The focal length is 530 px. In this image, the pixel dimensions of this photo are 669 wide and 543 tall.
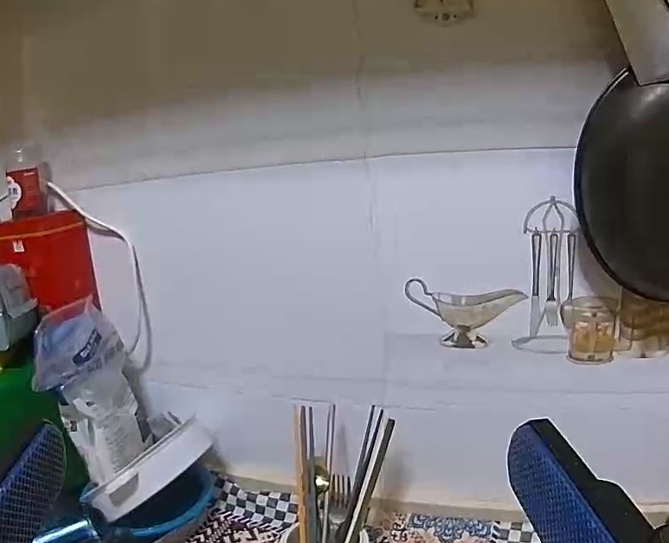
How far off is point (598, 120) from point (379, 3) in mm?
255

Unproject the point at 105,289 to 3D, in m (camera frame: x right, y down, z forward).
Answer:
(-0.335, 0.026, 0.732)

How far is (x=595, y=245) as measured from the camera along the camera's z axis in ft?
1.522

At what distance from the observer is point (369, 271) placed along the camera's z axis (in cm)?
59.5

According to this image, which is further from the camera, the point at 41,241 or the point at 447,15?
the point at 41,241

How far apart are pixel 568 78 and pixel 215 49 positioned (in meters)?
0.398

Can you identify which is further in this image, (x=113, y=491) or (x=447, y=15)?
(x=113, y=491)

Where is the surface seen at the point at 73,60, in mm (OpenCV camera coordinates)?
(-365, -306, 654)

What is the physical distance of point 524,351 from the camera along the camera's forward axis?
0.558 meters

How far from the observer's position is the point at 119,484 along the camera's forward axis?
535 millimetres

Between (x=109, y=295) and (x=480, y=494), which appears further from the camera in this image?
(x=109, y=295)

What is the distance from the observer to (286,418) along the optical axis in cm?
68.2

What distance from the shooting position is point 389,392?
0.625 metres

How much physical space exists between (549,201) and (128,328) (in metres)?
0.586

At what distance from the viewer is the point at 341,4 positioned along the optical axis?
525 mm

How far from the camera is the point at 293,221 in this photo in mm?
610

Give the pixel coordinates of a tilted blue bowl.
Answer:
(160,506)

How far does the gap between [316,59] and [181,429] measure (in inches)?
18.01
